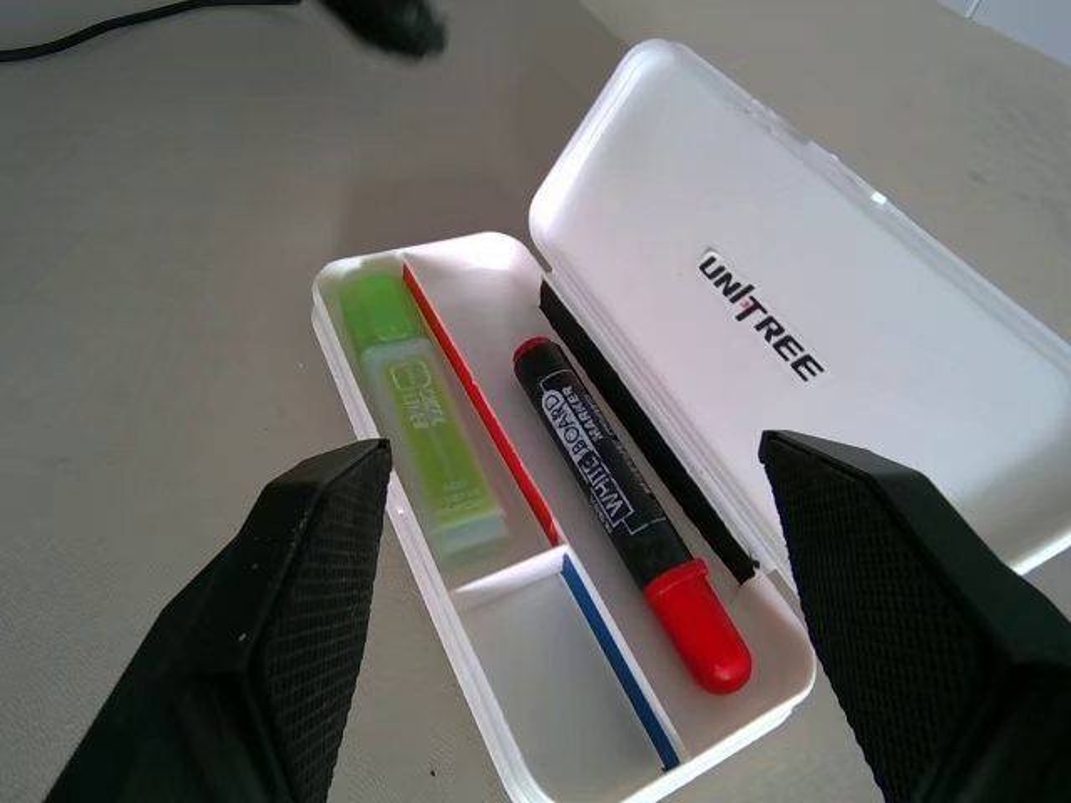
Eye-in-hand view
If this photo were flipped horizontally, left to right, would the stubby lime-green marker at (459, 514) be on the left or right side of the bright red cap at (693, 618)? Answer: right
If you cropped inward from the right edge of this photo, which would be cut off first, the red marker at (671, 577) or the stubby lime-green marker at (459, 514)? Answer: the red marker
